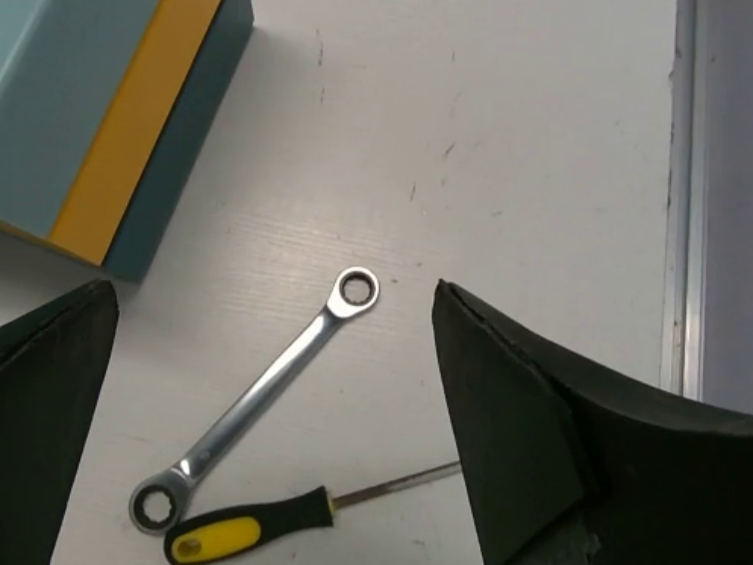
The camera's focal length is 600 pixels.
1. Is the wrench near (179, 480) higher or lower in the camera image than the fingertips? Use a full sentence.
The wrench near (179, 480) is lower in the camera image.
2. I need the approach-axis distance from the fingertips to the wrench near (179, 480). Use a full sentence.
Depth-wise, along the approach, the wrench near (179, 480) lies in front of the fingers by 3.7 cm.
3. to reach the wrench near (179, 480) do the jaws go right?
no
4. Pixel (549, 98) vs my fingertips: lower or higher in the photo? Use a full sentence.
Pixel (549, 98) is higher in the photo.
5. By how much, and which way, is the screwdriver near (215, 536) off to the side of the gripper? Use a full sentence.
The sideways correction needed to align the end effector with the screwdriver near (215, 536) is 4.5 cm to the left.
